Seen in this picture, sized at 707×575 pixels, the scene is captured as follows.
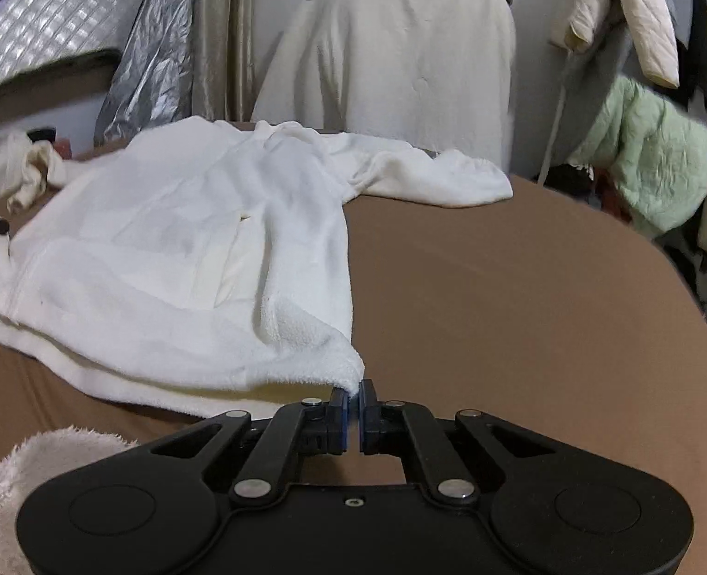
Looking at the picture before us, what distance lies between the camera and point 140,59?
2.983 feet

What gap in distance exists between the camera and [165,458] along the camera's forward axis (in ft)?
0.191

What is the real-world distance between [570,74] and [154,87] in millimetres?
1455

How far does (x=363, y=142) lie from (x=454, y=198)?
0.178 metres

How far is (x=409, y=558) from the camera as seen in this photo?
1.48 inches

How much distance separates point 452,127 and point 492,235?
61.8 centimetres

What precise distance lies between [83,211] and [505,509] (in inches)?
19.11

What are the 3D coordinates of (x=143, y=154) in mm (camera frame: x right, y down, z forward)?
(-362, -235, 480)

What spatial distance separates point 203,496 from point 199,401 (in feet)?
0.387

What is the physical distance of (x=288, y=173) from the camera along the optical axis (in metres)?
0.391

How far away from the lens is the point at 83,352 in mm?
151

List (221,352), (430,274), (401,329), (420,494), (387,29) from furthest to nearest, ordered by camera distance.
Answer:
1. (387,29)
2. (430,274)
3. (401,329)
4. (221,352)
5. (420,494)

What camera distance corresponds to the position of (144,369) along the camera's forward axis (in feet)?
0.502

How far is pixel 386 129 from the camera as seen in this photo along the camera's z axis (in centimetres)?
89.6

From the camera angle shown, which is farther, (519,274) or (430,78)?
(430,78)

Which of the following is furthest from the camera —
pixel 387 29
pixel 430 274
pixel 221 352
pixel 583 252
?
pixel 387 29

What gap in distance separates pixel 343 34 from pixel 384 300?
94.4 centimetres

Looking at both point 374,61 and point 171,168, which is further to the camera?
point 374,61

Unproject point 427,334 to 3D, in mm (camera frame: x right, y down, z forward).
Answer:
(56, 35, 254)

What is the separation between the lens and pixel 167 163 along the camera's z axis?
18.21 inches

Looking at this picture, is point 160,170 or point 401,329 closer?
point 401,329

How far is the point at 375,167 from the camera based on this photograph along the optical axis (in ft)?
1.429

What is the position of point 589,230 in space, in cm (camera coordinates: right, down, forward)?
(40.3, -10.3, 47.8)
